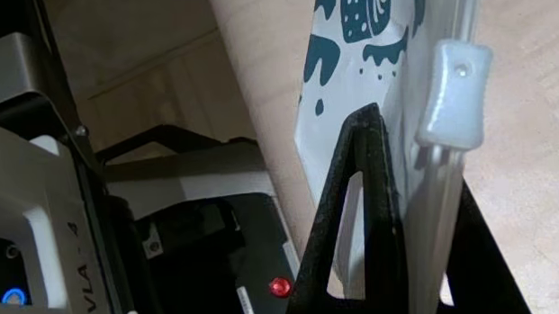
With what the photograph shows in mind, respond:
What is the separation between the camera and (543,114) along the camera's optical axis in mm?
247

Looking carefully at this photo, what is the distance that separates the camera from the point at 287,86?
0.28 metres

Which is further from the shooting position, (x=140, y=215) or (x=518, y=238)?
(x=140, y=215)

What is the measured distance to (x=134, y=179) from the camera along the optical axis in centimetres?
86.7

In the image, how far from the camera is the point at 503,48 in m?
0.26

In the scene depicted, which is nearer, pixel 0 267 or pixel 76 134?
pixel 0 267

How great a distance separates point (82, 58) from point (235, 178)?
1.963ft

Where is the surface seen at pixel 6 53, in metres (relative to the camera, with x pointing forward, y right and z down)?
(0.439, -0.196, -0.076)

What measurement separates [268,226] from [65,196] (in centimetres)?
42.8

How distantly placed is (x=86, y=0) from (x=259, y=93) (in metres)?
1.12

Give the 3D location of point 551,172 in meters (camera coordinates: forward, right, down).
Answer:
(0.240, 0.117, 0.006)

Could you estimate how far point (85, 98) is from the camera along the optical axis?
1233 millimetres

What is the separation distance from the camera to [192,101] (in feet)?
3.76

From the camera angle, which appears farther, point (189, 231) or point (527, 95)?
point (189, 231)

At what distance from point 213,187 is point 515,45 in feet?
2.01

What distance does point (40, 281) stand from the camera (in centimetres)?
35.5

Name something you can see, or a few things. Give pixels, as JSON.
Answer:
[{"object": "white slider", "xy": [453, 94]}]

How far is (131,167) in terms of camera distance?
87.6 centimetres
